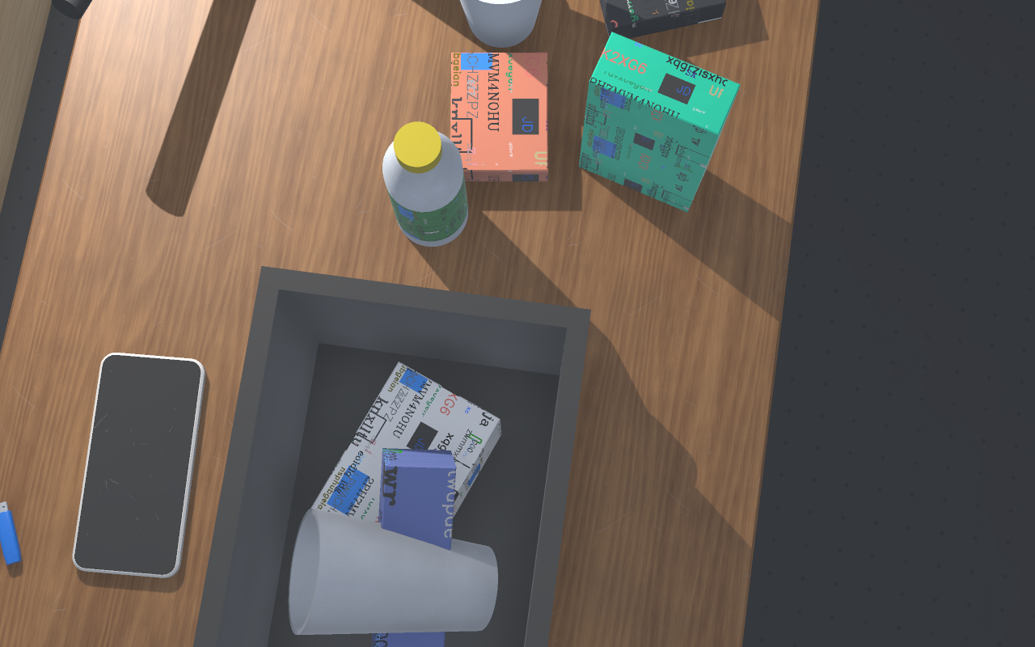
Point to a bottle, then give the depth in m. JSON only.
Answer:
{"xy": [426, 184], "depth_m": 0.905}

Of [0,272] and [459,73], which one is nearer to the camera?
[459,73]

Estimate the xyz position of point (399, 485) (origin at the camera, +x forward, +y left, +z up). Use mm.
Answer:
(843, 71, -97)

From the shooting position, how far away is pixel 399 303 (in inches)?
33.05

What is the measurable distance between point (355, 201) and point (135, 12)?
0.742ft

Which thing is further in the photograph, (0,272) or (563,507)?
(0,272)

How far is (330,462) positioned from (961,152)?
41.82 inches

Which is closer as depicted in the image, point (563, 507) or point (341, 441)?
point (563, 507)

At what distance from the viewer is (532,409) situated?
3.262 feet

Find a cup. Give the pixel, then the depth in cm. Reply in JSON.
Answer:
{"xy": [385, 581], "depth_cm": 82.4}

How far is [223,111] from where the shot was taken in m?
1.045

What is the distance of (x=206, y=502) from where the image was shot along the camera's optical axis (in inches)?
38.77

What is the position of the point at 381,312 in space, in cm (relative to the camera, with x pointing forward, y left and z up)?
(86.8, 8.4, 0.7)

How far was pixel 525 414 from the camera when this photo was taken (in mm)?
994

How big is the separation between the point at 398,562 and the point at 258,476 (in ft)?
0.336

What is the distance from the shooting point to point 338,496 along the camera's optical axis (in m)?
0.906

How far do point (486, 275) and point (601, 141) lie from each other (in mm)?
133

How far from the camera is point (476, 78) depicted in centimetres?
102.1

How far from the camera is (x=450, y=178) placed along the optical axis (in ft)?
3.001
